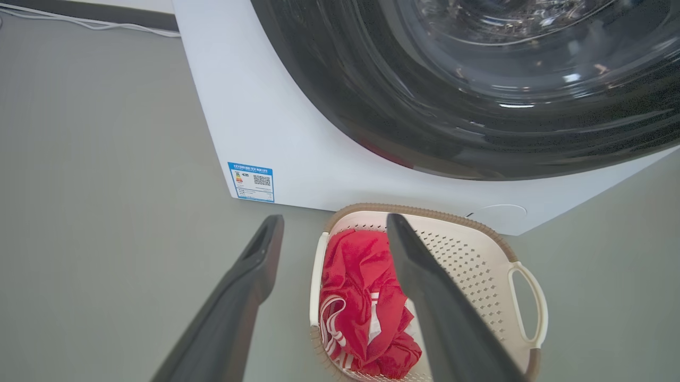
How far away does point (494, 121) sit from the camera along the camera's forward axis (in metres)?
0.287

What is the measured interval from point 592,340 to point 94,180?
1.055 m

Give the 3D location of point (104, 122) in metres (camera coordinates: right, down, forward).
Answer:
(-0.533, -0.141, 0.573)

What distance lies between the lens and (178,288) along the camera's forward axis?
16.83 inches

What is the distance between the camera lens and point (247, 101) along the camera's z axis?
30.2cm

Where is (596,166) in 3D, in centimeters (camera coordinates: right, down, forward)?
(31.1, -2.1, 30.0)

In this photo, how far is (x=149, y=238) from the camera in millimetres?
461

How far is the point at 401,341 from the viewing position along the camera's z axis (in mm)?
384

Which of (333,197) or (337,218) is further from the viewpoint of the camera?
(333,197)

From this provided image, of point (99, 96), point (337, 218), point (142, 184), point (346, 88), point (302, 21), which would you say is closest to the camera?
point (302, 21)

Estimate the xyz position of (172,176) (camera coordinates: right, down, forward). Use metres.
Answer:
(-0.341, -0.014, 0.531)

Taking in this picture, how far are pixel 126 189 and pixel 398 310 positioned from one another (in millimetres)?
550

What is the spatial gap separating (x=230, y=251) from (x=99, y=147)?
0.379 m

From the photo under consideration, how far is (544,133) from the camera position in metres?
0.283

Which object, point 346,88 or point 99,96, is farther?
point 99,96

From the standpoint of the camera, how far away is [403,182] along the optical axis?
0.422 m

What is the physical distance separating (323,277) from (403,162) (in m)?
0.199

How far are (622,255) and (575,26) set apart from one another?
0.703m

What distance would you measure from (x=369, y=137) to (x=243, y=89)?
0.152 meters

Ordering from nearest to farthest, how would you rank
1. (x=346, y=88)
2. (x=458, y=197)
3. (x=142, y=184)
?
(x=346, y=88), (x=458, y=197), (x=142, y=184)

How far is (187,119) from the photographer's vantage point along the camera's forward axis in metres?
0.612

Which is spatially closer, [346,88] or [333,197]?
[346,88]

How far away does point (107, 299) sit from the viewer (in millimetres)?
402
